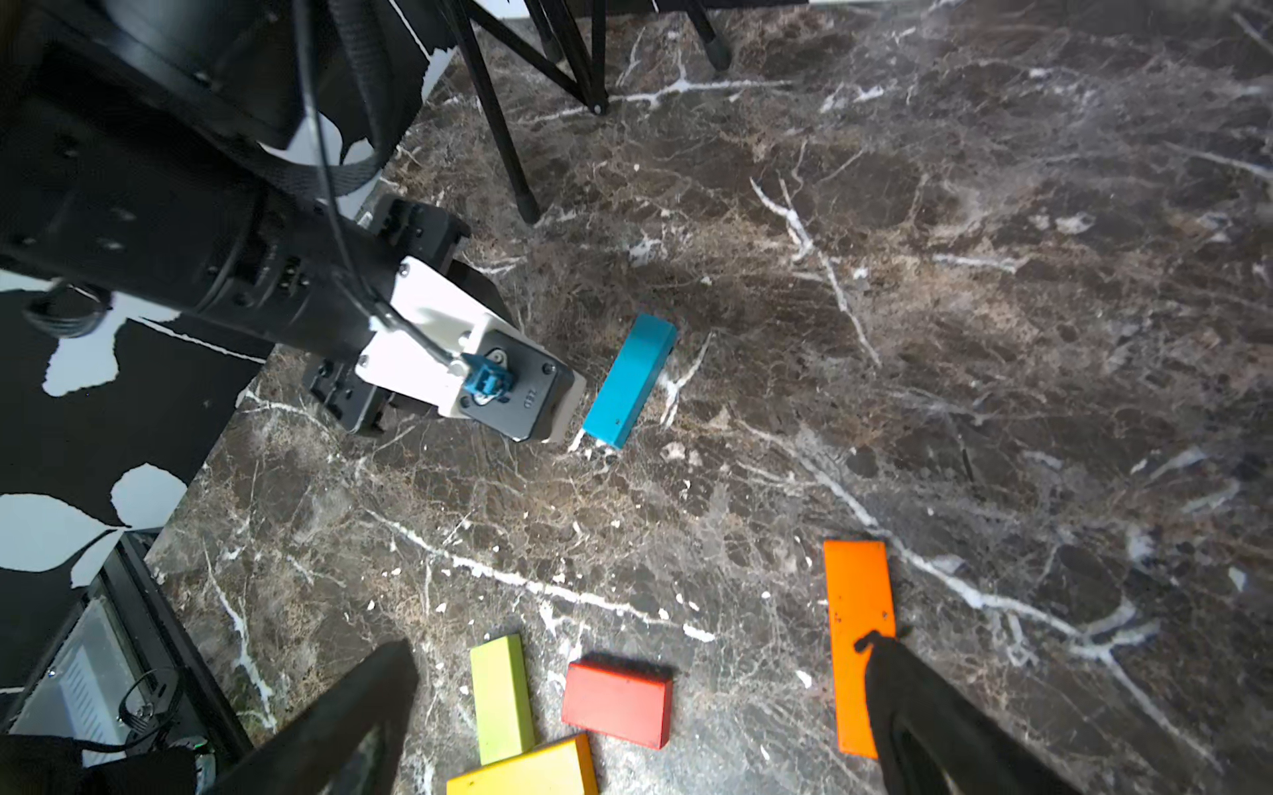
Query: Please work out how wide the pale yellow block @ 502,695 is.
Result: 35 millimeters
Query: Which sits further from the lens, the pale yellow block @ 502,695 or the orange block @ 857,621?
Result: The pale yellow block
Query: What's the camera depth reading for the red-orange block @ 617,702?
Result: 247 millimeters
Query: Any idea how far the orange block @ 857,621 is from the pale yellow block @ 502,695?
Result: 208 millimeters
